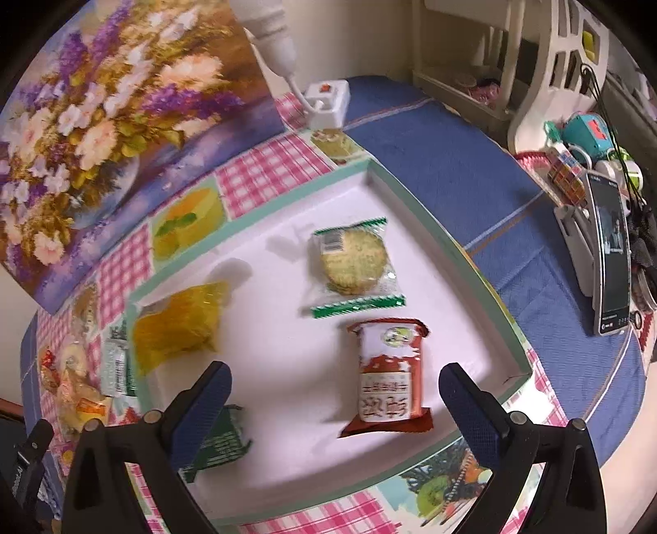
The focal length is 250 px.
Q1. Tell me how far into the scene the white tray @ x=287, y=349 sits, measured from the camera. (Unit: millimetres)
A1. roughly 191 mm

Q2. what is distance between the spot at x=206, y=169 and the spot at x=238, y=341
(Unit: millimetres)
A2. roughly 253 mm

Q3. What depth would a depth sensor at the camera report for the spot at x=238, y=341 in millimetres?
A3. roughly 199 mm

